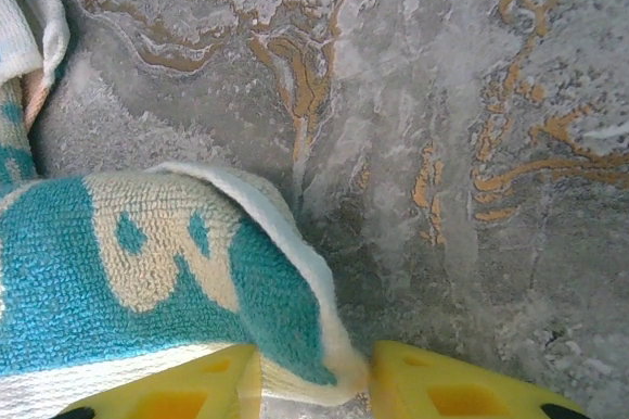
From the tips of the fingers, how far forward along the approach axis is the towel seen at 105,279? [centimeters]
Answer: 0.9
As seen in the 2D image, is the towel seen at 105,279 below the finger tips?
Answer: no
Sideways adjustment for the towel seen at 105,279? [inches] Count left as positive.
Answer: 1.9
